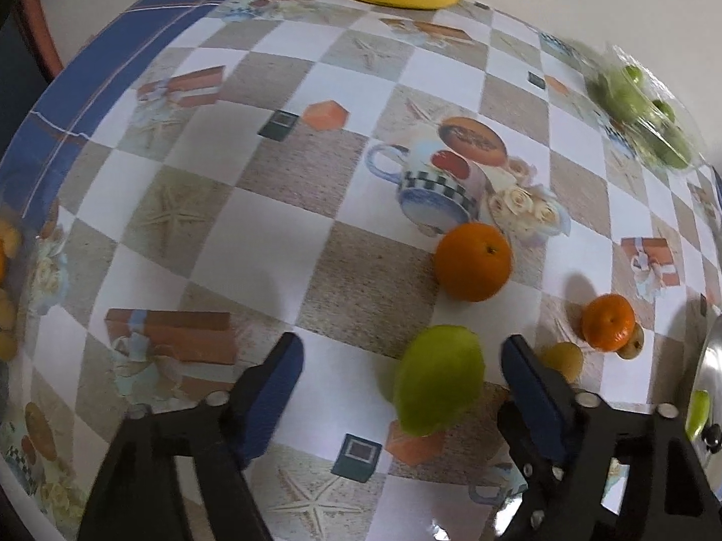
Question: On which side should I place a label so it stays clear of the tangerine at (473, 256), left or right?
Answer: left

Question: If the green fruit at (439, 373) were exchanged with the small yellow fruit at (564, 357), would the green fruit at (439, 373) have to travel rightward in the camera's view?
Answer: yes

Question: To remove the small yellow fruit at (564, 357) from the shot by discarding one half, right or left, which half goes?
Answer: right

